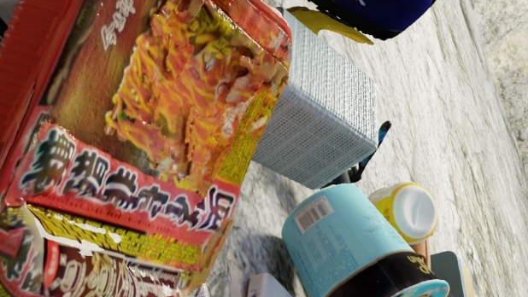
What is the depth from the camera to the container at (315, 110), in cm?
61.8
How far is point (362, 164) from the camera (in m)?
0.788
